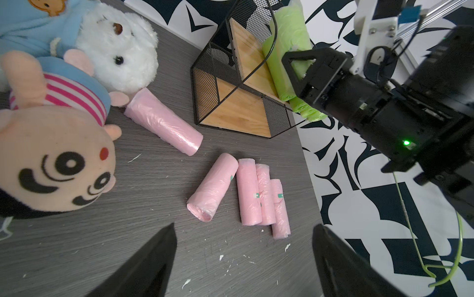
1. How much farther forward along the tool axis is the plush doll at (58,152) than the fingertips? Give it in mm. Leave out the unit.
69
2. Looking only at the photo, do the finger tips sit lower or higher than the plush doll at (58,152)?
lower
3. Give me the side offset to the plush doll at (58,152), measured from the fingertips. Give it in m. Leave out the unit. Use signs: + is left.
+0.167
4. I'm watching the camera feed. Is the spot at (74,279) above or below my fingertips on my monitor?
below
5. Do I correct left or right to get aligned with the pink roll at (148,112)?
left
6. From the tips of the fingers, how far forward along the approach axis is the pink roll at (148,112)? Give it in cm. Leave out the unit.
21.0
